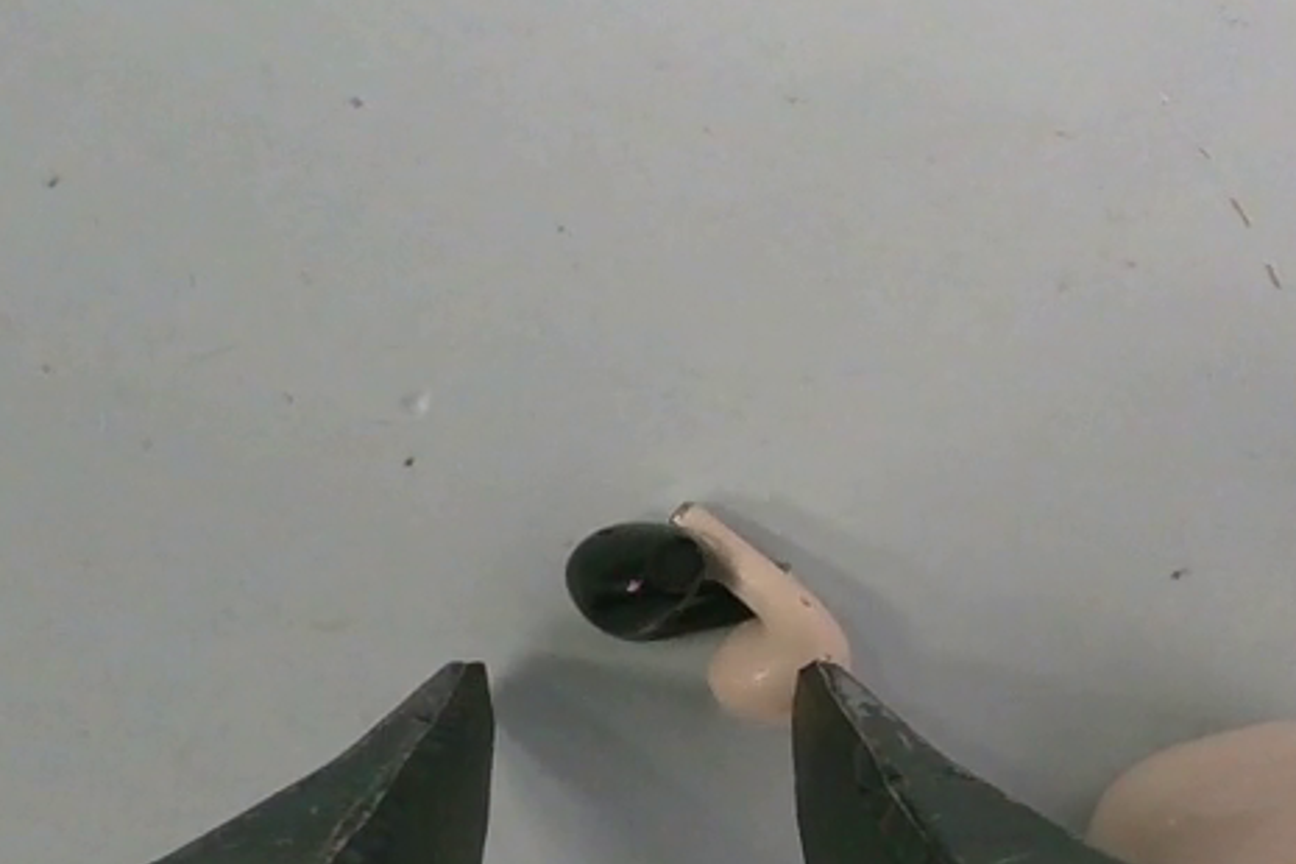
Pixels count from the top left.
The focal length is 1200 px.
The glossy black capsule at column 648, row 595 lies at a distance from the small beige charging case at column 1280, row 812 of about 9.4 cm.
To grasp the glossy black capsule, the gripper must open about 1.9 cm.
